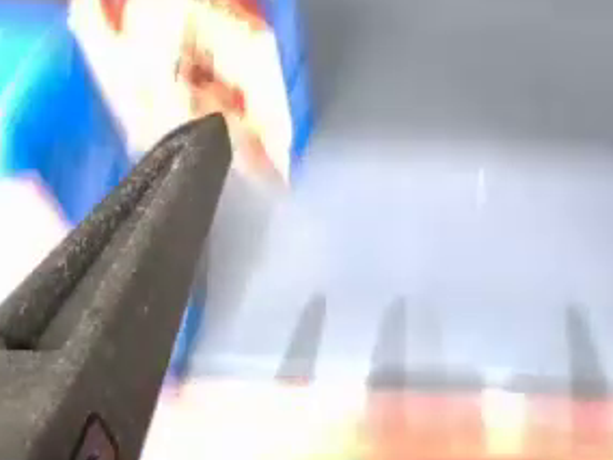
Prompt: Where along the depth axis is pixel (441, 305), counting from the camera?
Response: 29.7 cm

Prompt: What's the camera's distance to pixel (437, 325)?
Response: 29.3 cm

Prompt: How much distance separates the camera from pixel (568, 307)?
Response: 29.0 cm

Prompt: Give an estimate of the distance between pixel (441, 305) and pixel (145, 39).
Response: 15.8 cm

